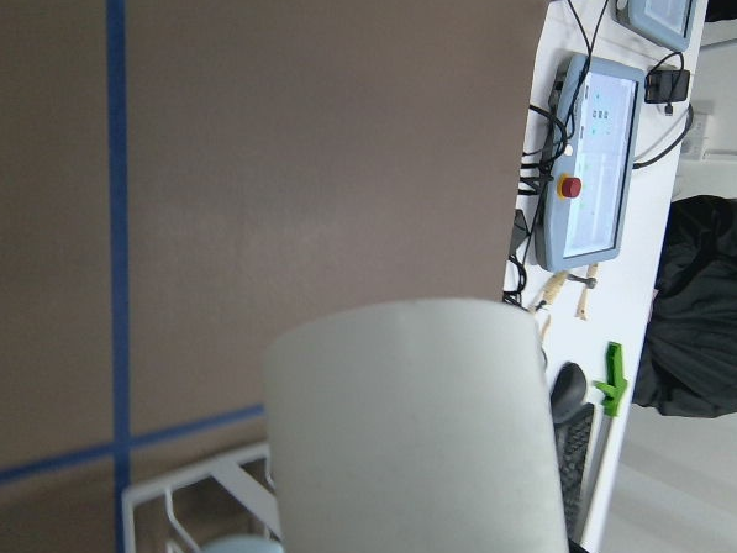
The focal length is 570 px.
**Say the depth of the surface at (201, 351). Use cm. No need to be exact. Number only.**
39

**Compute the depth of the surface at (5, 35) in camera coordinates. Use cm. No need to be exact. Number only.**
28

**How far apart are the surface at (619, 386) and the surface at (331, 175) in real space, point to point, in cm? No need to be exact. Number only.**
91

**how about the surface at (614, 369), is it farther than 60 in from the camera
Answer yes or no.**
No

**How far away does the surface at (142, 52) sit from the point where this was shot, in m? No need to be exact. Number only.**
0.32

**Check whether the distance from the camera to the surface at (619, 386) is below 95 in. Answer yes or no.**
Yes

